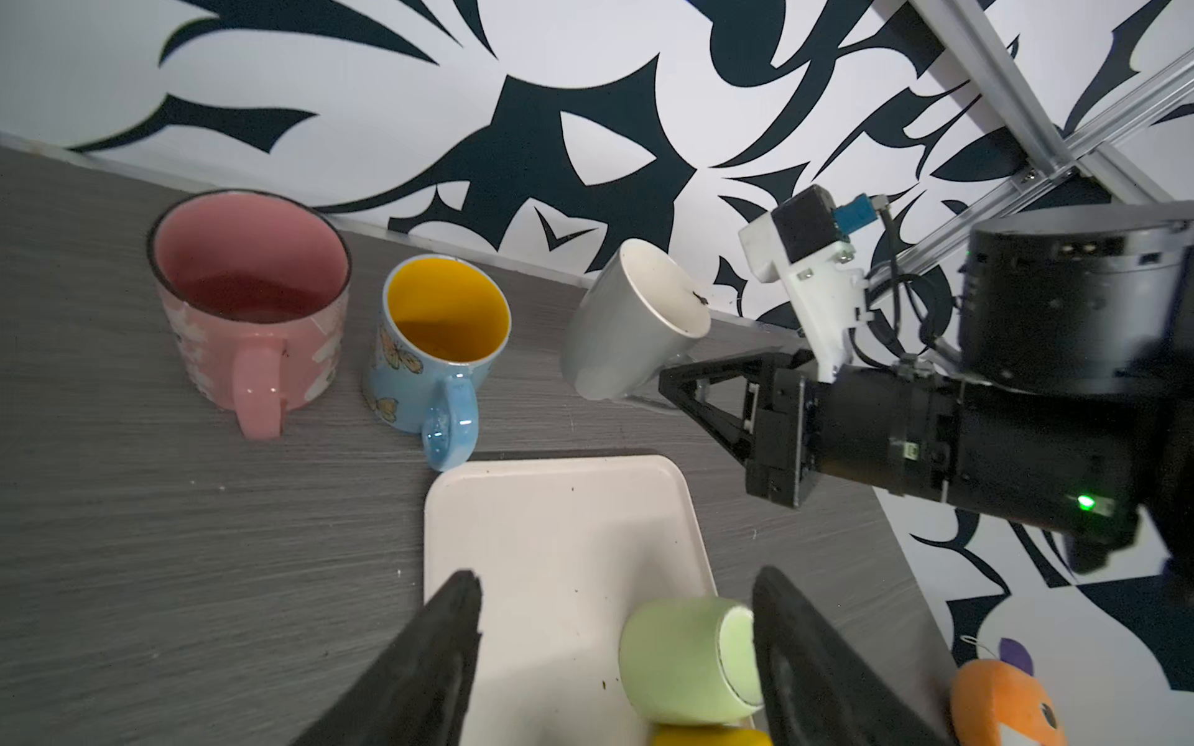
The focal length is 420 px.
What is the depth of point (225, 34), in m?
0.290
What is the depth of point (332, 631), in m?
0.258
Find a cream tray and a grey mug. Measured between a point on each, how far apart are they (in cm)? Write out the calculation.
Cream tray: pixel (555, 516), depth ≈ 37.2 cm
Grey mug: pixel (636, 319), depth ≈ 25.2 cm
Gap in the image plane ≈ 16.7 cm
Depth gap = 37.2 - 25.2 = 12.0 cm
Total distance = √(gap in the image plane² + depth gap²) = √(16.7² + 12.0²) = 20.6 cm
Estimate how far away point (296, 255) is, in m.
0.268
